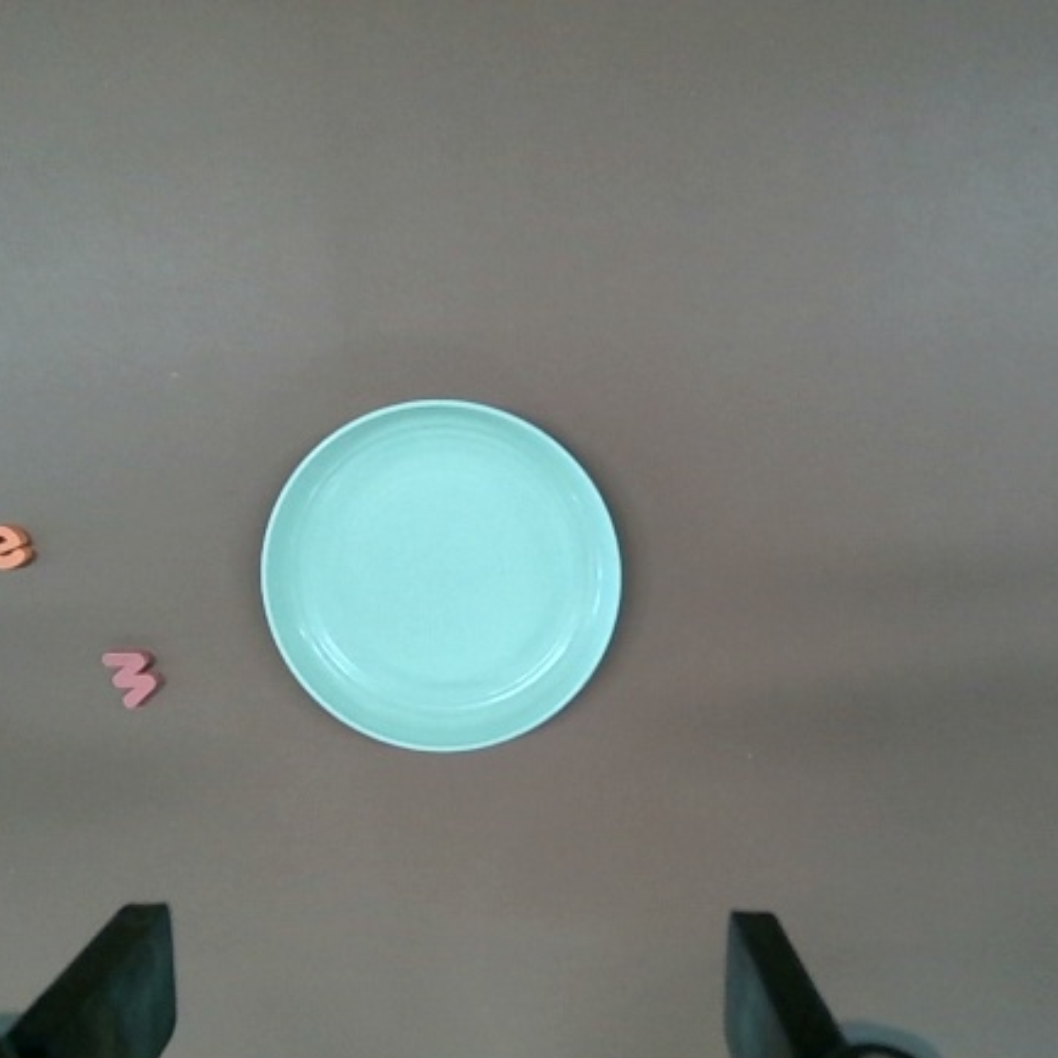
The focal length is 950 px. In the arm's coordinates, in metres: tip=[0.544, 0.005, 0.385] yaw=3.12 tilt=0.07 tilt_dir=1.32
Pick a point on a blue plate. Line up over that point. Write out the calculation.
Blue plate: pixel (442, 566)
Going straight down, the gripper lands at: (506, 567)
Offset right in the picture ≈ -0.037 m
Offset up in the picture ≈ 0.001 m
Picture right, in the arm's axes = (cos(yaw), sin(yaw)) = (cos(3.12), sin(3.12)) = (-1.000, 0.022)
Picture up, in the arm's axes = (-sin(yaw), cos(yaw)) = (-0.022, -1.000)
Move = offset right × picture right + offset up × picture up = -0.037 × (-1.000, 0.022) + 0.001 × (-0.022, -1.000) = (0.037, -0.002) m
New position = tip + move = (0.544, 0.005) + (0.037, -0.002) = (0.581, 0.003) m
Length of the move = √(0.037² + (-0.002)²) = 0.037 m
Lined up before moving (within 0.02 m)? 0.037 ≥ 0.02, so no
